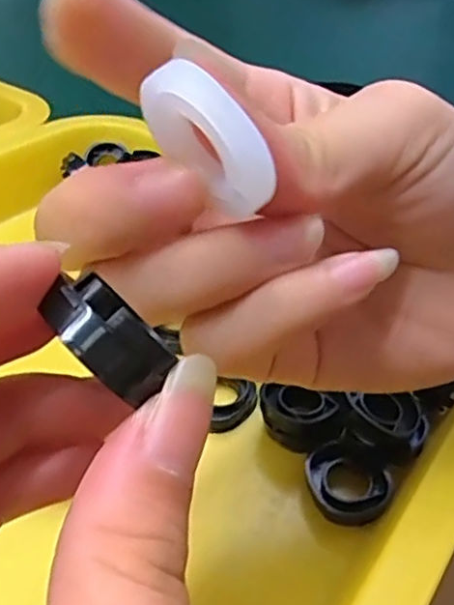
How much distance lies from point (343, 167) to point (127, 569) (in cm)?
7.5

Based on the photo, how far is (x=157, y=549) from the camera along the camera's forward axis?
0.294 ft

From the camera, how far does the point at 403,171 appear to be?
13.0 cm

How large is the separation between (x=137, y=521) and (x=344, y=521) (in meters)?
0.119

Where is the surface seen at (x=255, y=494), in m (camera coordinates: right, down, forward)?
(0.010, 0.060, 0.213)

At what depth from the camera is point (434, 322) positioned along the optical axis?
15.2 cm

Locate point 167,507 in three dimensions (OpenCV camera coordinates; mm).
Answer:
(-8, 28, 94)

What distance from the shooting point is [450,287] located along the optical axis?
15.1cm

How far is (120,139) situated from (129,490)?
276 mm

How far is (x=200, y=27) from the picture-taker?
32.93 inches

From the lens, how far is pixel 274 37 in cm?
79.1

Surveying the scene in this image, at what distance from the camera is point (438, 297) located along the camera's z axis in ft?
0.498

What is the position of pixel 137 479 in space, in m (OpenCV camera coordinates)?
(-0.012, 0.024, 0.094)

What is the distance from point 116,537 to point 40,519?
3.4 cm

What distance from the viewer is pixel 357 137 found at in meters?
0.122

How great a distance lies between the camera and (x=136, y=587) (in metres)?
0.084
